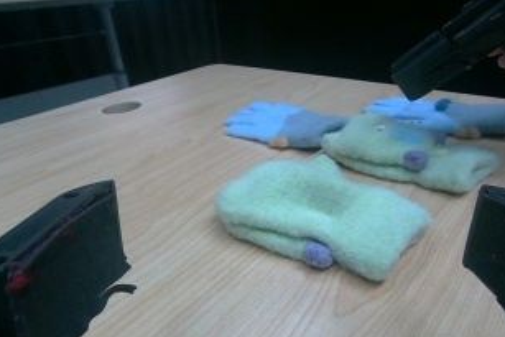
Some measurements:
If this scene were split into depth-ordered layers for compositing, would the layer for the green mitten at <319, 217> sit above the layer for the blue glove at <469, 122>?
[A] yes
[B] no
A
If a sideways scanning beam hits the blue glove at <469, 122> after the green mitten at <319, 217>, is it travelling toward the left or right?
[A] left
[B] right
B
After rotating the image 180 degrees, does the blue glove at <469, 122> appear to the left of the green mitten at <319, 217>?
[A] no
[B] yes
B
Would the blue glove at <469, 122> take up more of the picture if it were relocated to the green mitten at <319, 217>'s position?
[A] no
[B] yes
B
